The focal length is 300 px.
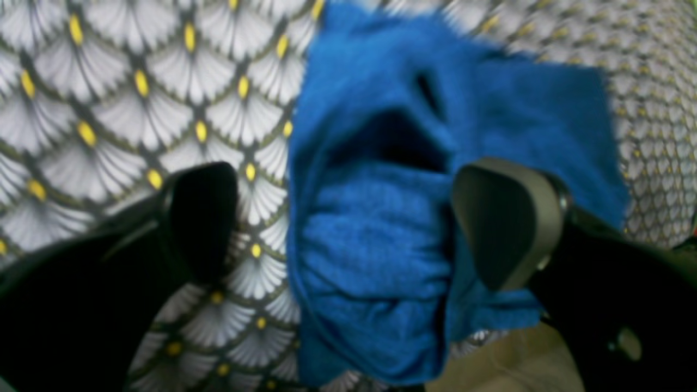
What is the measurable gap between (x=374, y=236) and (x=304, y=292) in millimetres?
46

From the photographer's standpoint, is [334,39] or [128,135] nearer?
[128,135]

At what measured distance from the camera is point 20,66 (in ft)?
0.34

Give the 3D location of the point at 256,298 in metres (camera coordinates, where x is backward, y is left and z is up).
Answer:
(-0.149, 0.049, -0.051)

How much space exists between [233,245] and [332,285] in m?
0.05

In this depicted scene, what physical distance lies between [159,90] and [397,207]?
0.12 metres

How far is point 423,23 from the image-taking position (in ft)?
0.53

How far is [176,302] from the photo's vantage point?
5.38 inches

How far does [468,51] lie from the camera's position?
0.18 meters

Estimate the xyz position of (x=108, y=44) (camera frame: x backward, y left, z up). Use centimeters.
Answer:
(-11.4, 9.6, 6.0)

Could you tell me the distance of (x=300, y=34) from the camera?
14.5cm

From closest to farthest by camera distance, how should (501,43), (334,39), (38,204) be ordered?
(38,204), (334,39), (501,43)

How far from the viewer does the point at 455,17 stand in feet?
0.60

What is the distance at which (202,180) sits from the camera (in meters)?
0.08

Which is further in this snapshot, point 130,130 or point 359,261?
point 359,261

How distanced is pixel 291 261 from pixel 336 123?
71 mm

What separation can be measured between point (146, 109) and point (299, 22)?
0.08 m

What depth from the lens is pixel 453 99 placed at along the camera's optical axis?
16.4cm

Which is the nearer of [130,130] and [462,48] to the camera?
[130,130]

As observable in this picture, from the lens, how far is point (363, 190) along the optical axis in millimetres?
155

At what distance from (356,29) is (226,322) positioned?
161 mm

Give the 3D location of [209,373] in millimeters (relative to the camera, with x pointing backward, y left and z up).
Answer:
(-145, 71, -87)

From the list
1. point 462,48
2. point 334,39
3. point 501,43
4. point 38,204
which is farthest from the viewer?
point 501,43
